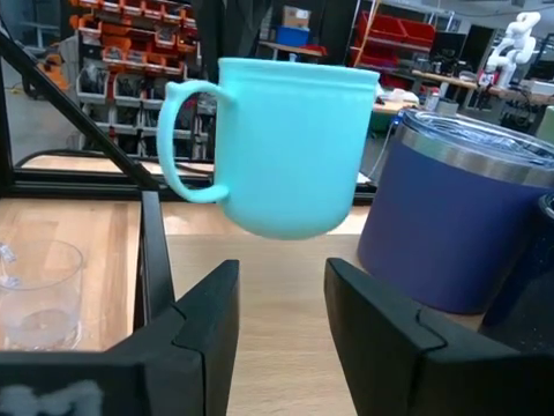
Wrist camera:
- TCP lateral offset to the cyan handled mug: Right 1.3 cm.
